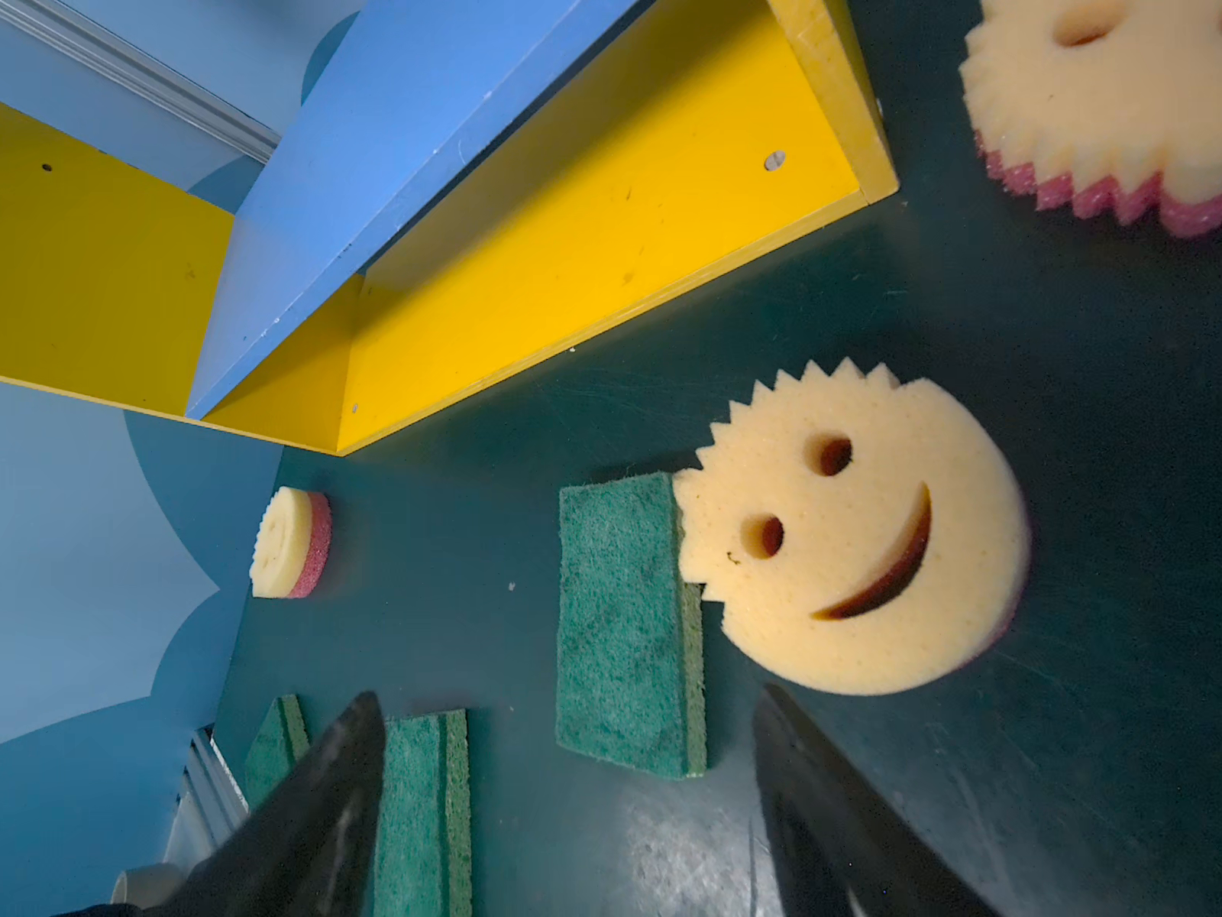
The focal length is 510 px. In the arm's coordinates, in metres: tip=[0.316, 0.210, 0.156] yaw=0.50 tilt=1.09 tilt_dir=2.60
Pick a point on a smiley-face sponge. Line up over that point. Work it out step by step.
Smiley-face sponge: at (855, 542)
Going straight down, the gripper lands at: (821, 680)
Offset right in the image ≈ 0.030 m
Offset up in the image ≈ 0.038 m
Image right, in the arm's axes = (cos(yaw), sin(yaw)) = (cos(0.50), sin(0.50)) = (0.878, 0.479)
Image up, in the arm's axes = (-sin(yaw), cos(yaw)) = (-0.479, 0.878)
Move = offset right × image right + offset up × image up = 0.030 × (0.878, 0.479) + 0.038 × (-0.479, 0.878) = (0.008, 0.048) m
Target = tip + move = (0.316, 0.210) + (0.008, 0.048) = (0.324, 0.258) m
Distance to move = √(0.008² + 0.048²) = 0.049 m
Lined up already (within 0.02 m)? 0.049 ≥ 0.02, so no
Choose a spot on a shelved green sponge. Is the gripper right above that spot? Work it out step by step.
Shelved green sponge: at (632, 670)
Going straight down, the gripper lands at: (821, 680)
Offset right in the image ≈ -0.072 m
Offset up in the image ≈ 0.003 m
Image right, in the arm's axes = (cos(yaw), sin(yaw)) = (cos(0.50), sin(0.50)) = (0.878, 0.479)
Image up, in the arm's axes = (-sin(yaw), cos(yaw)) = (-0.479, 0.878)
Move = offset right × image right + offset up × image up = -0.072 × (0.878, 0.479) + 0.003 × (-0.479, 0.878) = (-0.065, -0.032) m
Target = tip + move = (0.316, 0.210) + (-0.065, -0.032) = (0.251, 0.178) m
Distance to move = √((-0.065)² + (-0.032)²) = 0.072 m
Lined up (within 0.02 m)? 0.072 ≥ 0.02, so no
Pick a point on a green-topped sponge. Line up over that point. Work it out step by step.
Green-topped sponge: at (423, 842)
Going straight down, the gripper lands at: (821, 680)
Offset right in the image ≈ -0.221 m
Offset up in the image ≈ -0.081 m
Image right, in the arm's axes = (cos(yaw), sin(yaw)) = (cos(0.50), sin(0.50)) = (0.878, 0.479)
Image up, in the arm's axes = (-sin(yaw), cos(yaw)) = (-0.479, 0.878)
Move = offset right × image right + offset up × image up = -0.221 × (0.878, 0.479) + (-0.081) × (-0.479, 0.878) = (-0.155, -0.177) m
Target = tip + move = (0.316, 0.210) + (-0.155, -0.177) = (0.161, 0.033) m
Distance to move = √((-0.155)² + (-0.177)²) = 0.235 m
Lined up already (within 0.02 m)? 0.235 ≥ 0.02, so no
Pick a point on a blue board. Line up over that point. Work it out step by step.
Blue board: at (438, 71)
Going straight down, the gripper lands at: (821, 680)
Offset right in the image ≈ -0.061 m
Offset up in the image ≈ 0.218 m
Image right, in the arm's axes = (cos(yaw), sin(yaw)) = (cos(0.50), sin(0.50)) = (0.878, 0.479)
Image up, in the arm's axes = (-sin(yaw), cos(yaw)) = (-0.479, 0.878)
Move = offset right × image right + offset up × image up = -0.061 × (0.878, 0.479) + 0.218 × (-0.479, 0.878) = (-0.158, 0.162) m
Target = tip + move = (0.316, 0.210) + (-0.158, 0.162) = (0.158, 0.372) m
Distance to move = √((-0.158)² + 0.162²) = 0.226 m
Lined up already (within 0.02 m)? 0.226 ≥ 0.02, so no
